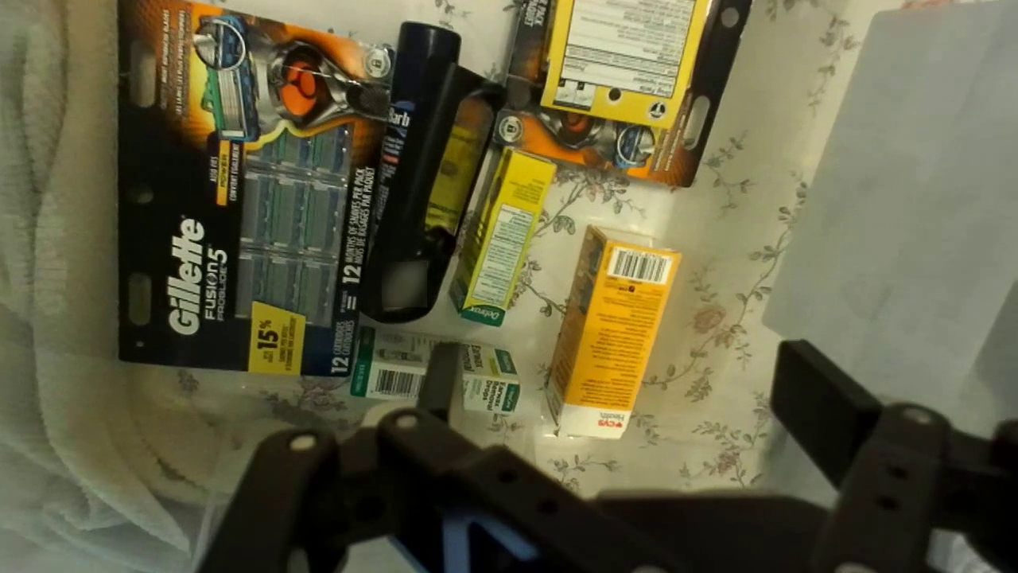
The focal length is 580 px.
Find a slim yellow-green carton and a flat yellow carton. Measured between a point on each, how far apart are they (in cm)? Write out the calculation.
Slim yellow-green carton: at (505, 239), depth ≈ 33.9 cm
Flat yellow carton: at (624, 55), depth ≈ 31.1 cm
Offset in the image plane ≈ 11.5 cm
Depth offset = 33.9 - 31.1 = 2.8 cm
Distance = sqrt(offset in the image plane^2 + depth offset^2) = sqrt(11.5^2 + 2.8^2) = 11.8 cm
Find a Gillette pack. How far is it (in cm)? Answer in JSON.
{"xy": [183, 159], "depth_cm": 30.9}
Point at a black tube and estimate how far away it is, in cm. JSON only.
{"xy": [420, 64], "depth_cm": 31.2}
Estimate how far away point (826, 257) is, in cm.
27.7
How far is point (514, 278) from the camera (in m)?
0.348
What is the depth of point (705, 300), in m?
0.422
